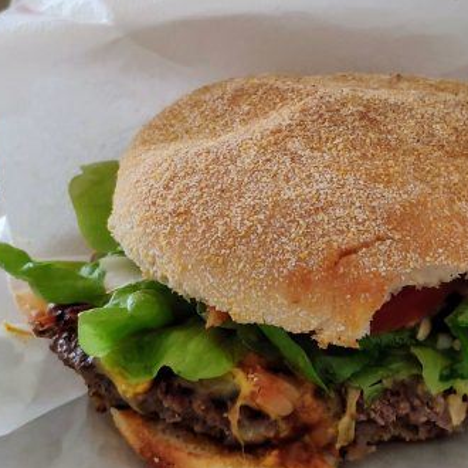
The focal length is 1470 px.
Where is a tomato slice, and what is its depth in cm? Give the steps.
Pixel: (409, 307)
Edge pixels: (370, 326), (451, 285)
Apparent size = √((451 − 370)² + (326 − 285)²) = 91 px
Real size ≈ 1.8 cm
Distance from the camera = focal length × real size / apparent size = 1470 × 1.8 / 91 = 29.1 cm
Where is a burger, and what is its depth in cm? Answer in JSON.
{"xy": [355, 284], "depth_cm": 28.2}
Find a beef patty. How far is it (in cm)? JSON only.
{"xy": [369, 420], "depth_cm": 30.6}
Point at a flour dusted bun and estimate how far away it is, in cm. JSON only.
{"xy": [360, 197], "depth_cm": 29.2}
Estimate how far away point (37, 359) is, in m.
0.315
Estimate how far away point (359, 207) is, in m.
0.290
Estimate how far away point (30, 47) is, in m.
0.353
